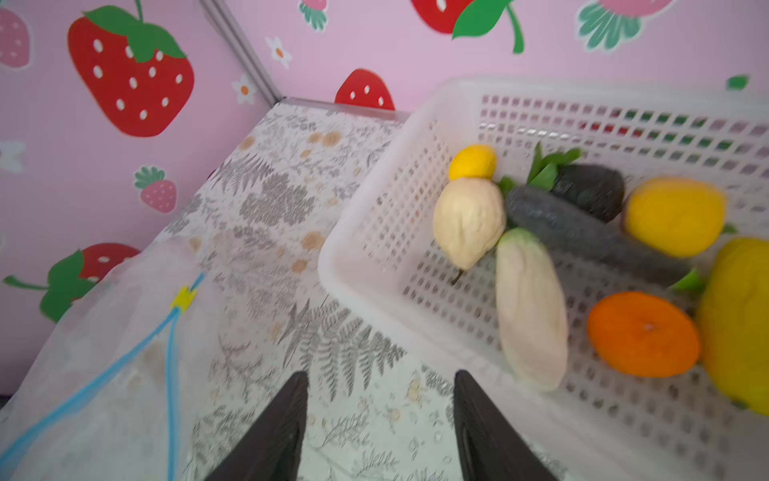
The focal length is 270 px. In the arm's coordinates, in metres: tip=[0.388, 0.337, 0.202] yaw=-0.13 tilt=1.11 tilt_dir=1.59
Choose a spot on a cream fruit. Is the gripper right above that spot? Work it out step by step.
Cream fruit: pixel (468, 220)
Going straight down, the gripper lands at: (438, 418)
Offset right in the image ≈ 0.055 m
Offset up in the image ≈ 0.142 m
Image right, in the arm's axes = (cos(yaw), sin(yaw)) = (cos(-0.13), sin(-0.13)) = (0.992, -0.130)
Image up, in the arm's axes = (-sin(yaw), cos(yaw)) = (0.130, 0.992)
Move = offset right * image right + offset up * image up = 0.055 * (0.992, -0.130) + 0.142 * (0.130, 0.992) = (0.073, 0.134) m
Target = tip + move = (0.388, 0.337) + (0.073, 0.134) = (0.461, 0.471) m
Length of the move = sqrt(0.073^2 + 0.134^2) = 0.153 m
Lined up (within 0.02 m)? 0.153 >= 0.02, so no
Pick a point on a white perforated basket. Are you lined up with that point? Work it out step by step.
White perforated basket: pixel (357, 233)
Going straight down, the gripper lands at: (438, 418)
Offset right in the image ≈ -0.048 m
Offset up in the image ≈ 0.134 m
Image right, in the arm's axes = (cos(yaw), sin(yaw)) = (cos(-0.13), sin(-0.13)) = (0.992, -0.130)
Image up, in the arm's axes = (-sin(yaw), cos(yaw)) = (0.130, 0.992)
Move = offset right * image right + offset up * image up = -0.048 * (0.992, -0.130) + 0.134 * (0.130, 0.992) = (-0.030, 0.139) m
Target = tip + move = (0.388, 0.337) + (-0.030, 0.139) = (0.358, 0.476) m
Length of the move = sqrt((-0.030)^2 + 0.139^2) = 0.142 m
Lined up (within 0.02 m)? 0.142 >= 0.02, so no
